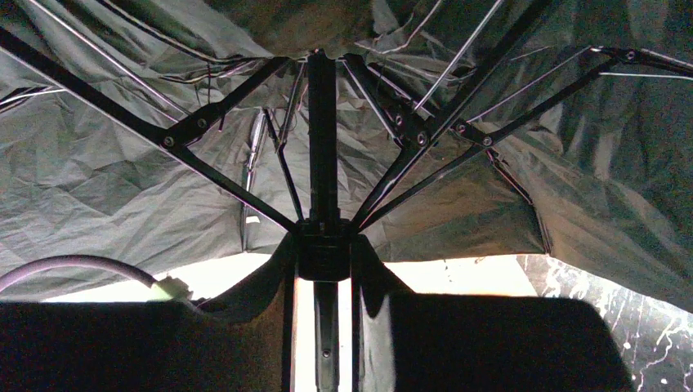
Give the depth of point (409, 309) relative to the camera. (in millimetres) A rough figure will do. Close to 33 mm.
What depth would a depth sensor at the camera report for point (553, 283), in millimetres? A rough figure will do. It's 537 mm away.
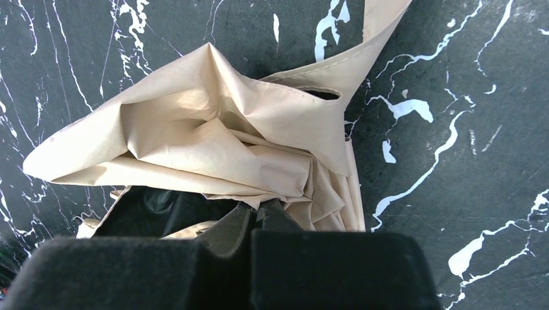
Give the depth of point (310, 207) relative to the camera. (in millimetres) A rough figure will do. Close to 127 mm.
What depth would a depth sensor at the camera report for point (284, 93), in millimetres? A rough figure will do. It's 95 mm away.
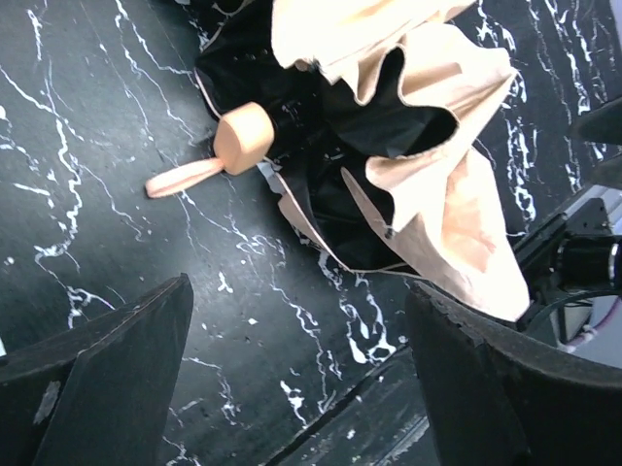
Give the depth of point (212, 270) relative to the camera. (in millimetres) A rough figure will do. Close to 284 mm.
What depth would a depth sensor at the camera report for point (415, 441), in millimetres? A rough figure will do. It's 372 mm away.
